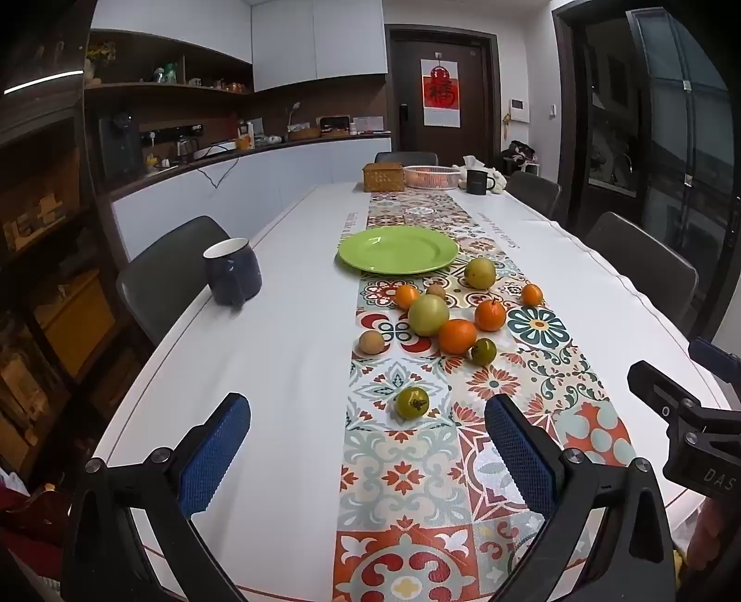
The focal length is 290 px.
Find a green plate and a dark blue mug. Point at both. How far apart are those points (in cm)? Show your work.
Green plate: at (387, 249), depth: about 53.5 cm
Dark blue mug: at (232, 270), depth: about 36.7 cm
Offset in the image plane: about 23.6 cm
Depth offset = 53.5 - 36.7 = 16.8 cm
Total distance = sqrt(offset in the image plane^2 + depth offset^2) = sqrt(23.6^2 + 16.8^2) = 29.0 cm
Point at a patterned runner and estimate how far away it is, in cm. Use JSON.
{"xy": [433, 521], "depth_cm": 16.2}
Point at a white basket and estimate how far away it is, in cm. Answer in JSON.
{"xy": [417, 176], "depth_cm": 104.7}
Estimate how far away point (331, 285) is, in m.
0.446
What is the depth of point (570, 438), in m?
0.196
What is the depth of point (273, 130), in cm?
196.1
